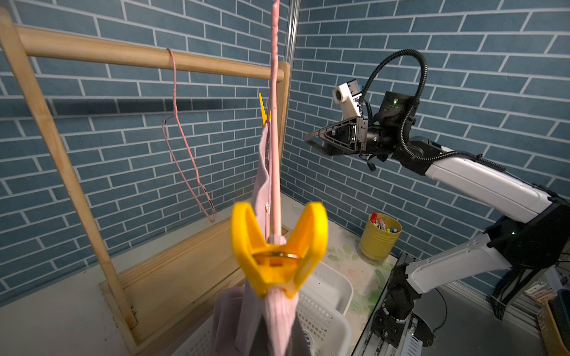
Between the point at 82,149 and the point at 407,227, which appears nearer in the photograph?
the point at 82,149

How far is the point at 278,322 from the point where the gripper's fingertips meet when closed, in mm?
28

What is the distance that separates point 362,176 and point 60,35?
915 mm

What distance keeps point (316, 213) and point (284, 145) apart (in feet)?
3.585

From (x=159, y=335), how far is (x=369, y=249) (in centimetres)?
70.9

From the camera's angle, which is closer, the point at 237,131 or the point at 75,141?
the point at 75,141

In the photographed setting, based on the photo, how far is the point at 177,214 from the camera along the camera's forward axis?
32.48 inches

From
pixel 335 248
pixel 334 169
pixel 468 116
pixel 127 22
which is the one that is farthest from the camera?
pixel 334 169

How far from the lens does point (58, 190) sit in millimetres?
527

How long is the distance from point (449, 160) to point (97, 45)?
617 millimetres

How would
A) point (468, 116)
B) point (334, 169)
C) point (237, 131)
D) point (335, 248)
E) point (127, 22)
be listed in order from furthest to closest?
point (334, 169)
point (237, 131)
point (335, 248)
point (468, 116)
point (127, 22)

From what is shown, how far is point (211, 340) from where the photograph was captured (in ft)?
1.430

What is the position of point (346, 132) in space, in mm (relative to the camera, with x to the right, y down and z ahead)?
(137, -110, 403)

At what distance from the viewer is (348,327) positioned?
467mm

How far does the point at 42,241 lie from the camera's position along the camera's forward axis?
0.541 metres

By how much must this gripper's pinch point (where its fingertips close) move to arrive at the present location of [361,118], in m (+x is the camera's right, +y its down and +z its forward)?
(0.163, -0.184, 0.298)

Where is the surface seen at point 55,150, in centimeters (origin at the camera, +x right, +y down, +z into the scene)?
(-31.7, -5.5, 28.4)

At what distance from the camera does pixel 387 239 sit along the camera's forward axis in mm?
721

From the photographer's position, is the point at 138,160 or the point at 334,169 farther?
the point at 334,169

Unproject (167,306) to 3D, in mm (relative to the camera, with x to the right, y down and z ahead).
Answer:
(-299, 291, 538)

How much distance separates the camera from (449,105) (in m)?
0.625

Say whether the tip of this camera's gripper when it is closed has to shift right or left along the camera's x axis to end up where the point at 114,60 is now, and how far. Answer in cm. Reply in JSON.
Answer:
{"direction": "left", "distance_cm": 25.1}

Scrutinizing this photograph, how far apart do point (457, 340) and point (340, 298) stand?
33.9 centimetres

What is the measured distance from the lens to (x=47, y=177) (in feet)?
1.653

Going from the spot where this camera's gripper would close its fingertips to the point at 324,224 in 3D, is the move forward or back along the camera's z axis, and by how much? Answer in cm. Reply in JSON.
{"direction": "back", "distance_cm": 2.9}

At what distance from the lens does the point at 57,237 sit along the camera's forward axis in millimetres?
562

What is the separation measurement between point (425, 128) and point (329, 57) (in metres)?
0.459
